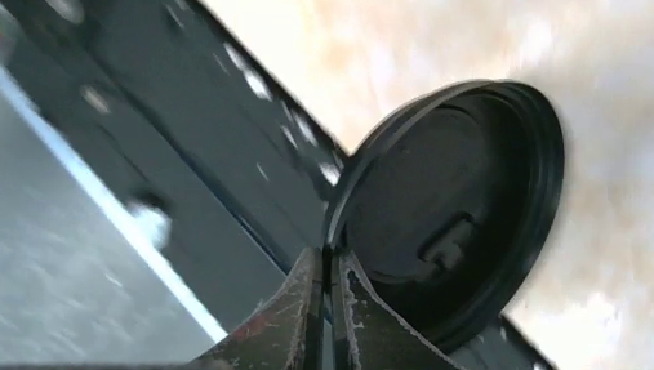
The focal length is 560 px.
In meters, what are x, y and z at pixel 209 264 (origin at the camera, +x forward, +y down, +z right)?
(0.299, 0.042, -0.062)

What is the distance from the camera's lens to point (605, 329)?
22.6 centimetres

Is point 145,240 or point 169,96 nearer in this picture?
point 169,96

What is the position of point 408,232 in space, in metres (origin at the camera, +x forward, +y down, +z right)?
(0.179, 0.015, 0.026)

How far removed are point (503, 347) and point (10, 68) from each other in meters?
0.317

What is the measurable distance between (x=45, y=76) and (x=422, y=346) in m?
0.313

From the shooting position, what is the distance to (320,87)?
0.261 meters

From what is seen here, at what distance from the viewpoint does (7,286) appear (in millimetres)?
376

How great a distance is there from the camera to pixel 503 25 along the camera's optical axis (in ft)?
0.726

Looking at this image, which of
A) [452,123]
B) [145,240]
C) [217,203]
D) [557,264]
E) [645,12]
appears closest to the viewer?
[452,123]

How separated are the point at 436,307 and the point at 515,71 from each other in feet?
0.329

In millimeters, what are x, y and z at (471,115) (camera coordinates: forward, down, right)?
(180, -23, 47)

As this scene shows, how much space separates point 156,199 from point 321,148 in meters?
0.102

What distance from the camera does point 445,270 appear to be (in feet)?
0.639

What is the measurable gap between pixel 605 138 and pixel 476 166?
63 millimetres

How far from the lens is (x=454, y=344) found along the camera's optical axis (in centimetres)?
20.2

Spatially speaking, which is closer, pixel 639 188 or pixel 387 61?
pixel 639 188

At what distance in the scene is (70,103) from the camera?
0.322m

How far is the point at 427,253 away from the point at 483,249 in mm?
29

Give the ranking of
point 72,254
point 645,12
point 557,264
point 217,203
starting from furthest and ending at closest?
point 72,254 > point 217,203 > point 557,264 > point 645,12

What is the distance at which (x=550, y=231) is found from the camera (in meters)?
0.228

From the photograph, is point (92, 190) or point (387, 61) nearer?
point (387, 61)

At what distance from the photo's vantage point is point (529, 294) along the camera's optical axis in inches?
9.33
